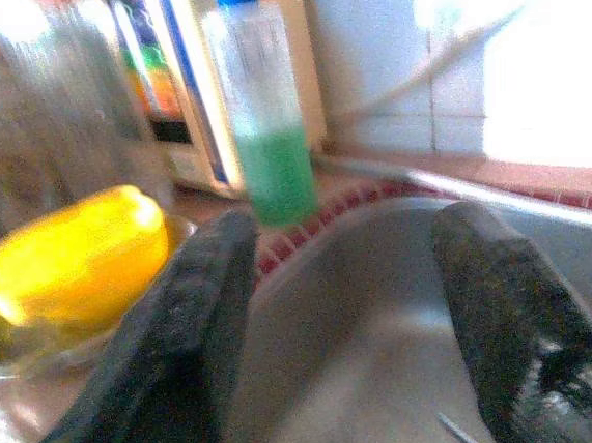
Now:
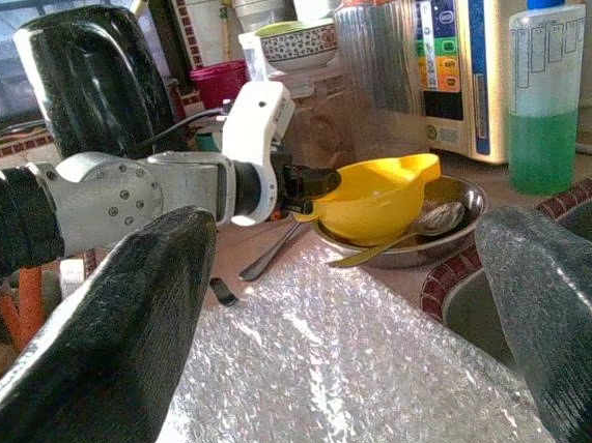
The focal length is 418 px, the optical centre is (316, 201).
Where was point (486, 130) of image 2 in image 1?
[217, 154]
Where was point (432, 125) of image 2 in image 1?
[167, 152]
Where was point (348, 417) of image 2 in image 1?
out of view
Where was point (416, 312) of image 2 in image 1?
out of view
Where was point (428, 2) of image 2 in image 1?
[120, 3]
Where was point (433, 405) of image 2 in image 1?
out of view
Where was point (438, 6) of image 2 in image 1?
[132, 7]
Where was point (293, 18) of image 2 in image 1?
hidden
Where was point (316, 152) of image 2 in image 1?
[12, 204]
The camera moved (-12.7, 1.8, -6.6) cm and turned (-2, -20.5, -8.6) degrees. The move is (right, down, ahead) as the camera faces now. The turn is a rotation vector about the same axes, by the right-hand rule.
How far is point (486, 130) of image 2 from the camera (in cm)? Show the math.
In image 1: (217, 154)
Lens distortion: small
With the camera's turn undone = (217, 154) rotated by (2, 20.5, 8.6) degrees = (377, 137)
Shift in x = 377 − 486 = -109 px
Pixels from centre = 377 − 316 = 61 px
Depth = (focal length × move right − pixels from centre × move ahead) / shift = (418 × (-12.7) − 61 × (-6.6)) / (-109) = (-5308.6 − (-402.6)) / (-109) = -4906 / (-109) = 45.0 cm
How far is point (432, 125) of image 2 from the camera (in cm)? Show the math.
In image 1: (167, 152)
Lens distortion: small
With the camera's turn undone = (167, 152) rotated by (2, 20.5, 8.6) degrees = (331, 130)
Shift in x = 331 − 432 = -101 px
Pixels from centre = 331 − 316 = 15 px
Depth = (focal length × move right − pixels from centre × move ahead) / shift = (418 × (-12.7) − 15 × (-6.6)) / (-101) = (-5308.6 − (-99)) / (-101) = -5209.6 / (-101) = 51.6 cm
